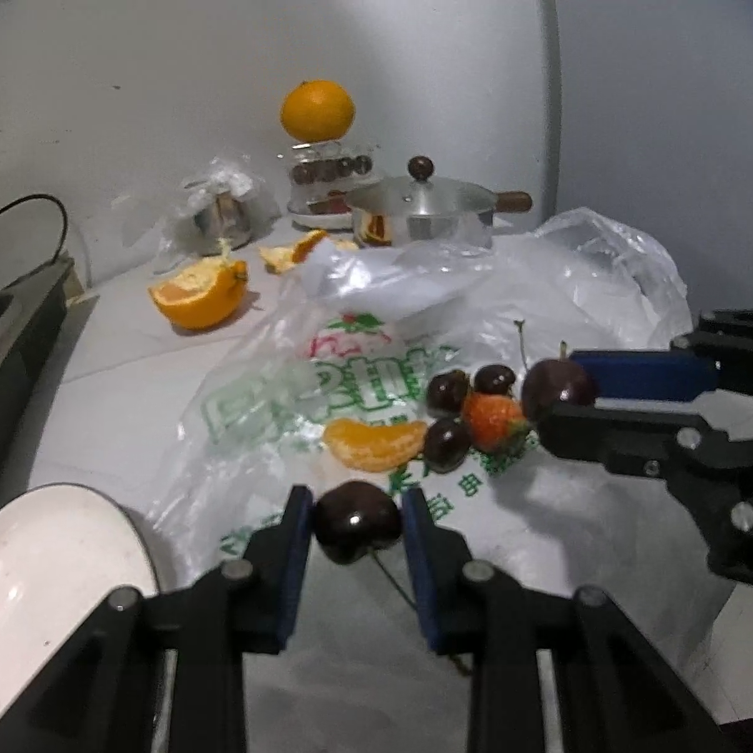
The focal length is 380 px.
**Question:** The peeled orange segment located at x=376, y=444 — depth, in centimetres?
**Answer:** It's roughly 19.5 centimetres from the lens.

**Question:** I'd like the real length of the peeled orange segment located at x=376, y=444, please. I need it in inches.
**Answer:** 2.1 inches end to end.

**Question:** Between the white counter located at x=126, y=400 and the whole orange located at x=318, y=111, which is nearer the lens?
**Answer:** Pretty sure it's the white counter.

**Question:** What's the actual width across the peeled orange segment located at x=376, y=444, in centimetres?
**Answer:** Around 2.6 centimetres, I'd say.

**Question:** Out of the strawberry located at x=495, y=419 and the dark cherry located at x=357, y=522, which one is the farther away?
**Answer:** The strawberry.

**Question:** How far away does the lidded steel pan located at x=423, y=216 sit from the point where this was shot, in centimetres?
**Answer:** Approximately 32.7 centimetres.

